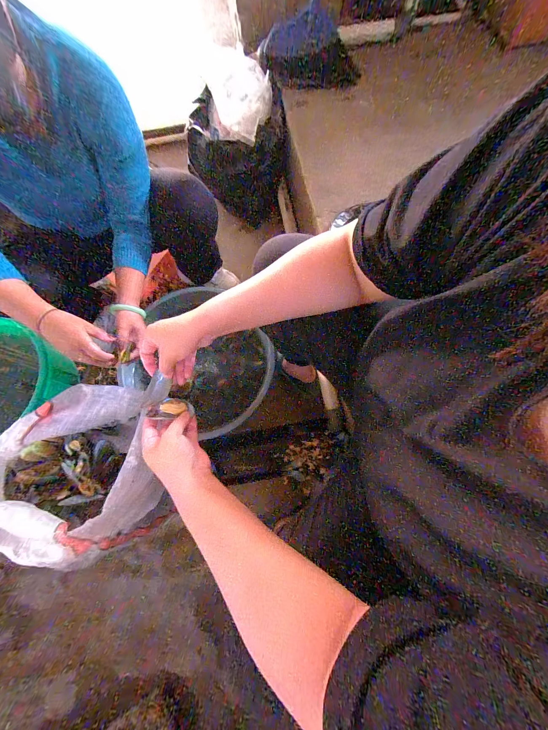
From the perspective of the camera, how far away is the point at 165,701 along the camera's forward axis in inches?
24.04

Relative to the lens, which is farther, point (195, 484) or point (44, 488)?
point (44, 488)

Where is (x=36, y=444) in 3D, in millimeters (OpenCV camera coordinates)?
(-462, 154, 498)

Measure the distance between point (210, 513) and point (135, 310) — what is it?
0.469m

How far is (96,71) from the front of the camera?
44.5 centimetres

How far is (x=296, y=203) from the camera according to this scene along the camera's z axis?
0.963 m

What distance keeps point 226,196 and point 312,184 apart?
0.347m

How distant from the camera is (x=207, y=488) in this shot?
32.7 cm

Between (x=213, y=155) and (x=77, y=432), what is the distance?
0.973 meters

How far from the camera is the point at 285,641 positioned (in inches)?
9.37

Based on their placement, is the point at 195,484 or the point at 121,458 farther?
the point at 121,458

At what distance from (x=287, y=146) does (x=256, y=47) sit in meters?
0.425

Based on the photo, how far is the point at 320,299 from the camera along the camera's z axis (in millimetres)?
378

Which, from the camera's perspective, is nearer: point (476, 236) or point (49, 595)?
point (476, 236)

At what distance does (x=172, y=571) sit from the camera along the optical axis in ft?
2.638

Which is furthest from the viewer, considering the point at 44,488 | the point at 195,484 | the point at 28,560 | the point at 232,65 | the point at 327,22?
the point at 232,65

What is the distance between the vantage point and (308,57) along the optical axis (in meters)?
0.806

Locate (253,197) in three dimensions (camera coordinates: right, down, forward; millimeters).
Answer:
(-81, -654, 1000)

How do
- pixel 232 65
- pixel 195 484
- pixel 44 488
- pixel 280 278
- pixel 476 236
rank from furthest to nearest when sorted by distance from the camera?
pixel 232 65 > pixel 44 488 > pixel 280 278 > pixel 195 484 > pixel 476 236

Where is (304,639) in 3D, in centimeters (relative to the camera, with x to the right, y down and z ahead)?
(2.8, 25.2, 23.5)

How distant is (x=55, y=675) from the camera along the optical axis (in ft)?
2.211

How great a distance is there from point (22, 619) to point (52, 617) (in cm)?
6.9

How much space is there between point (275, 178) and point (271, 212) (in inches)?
4.91
